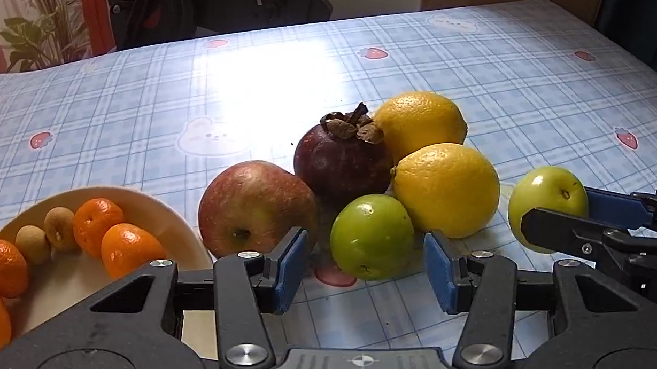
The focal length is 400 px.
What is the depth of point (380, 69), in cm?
38.9
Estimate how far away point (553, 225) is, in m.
0.177
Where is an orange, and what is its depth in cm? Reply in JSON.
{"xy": [97, 215], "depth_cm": 19.7}
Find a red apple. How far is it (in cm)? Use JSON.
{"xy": [252, 203], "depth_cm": 18.6}
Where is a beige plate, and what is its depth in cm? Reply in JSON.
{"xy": [70, 278], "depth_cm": 19.1}
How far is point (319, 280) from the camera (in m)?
0.218
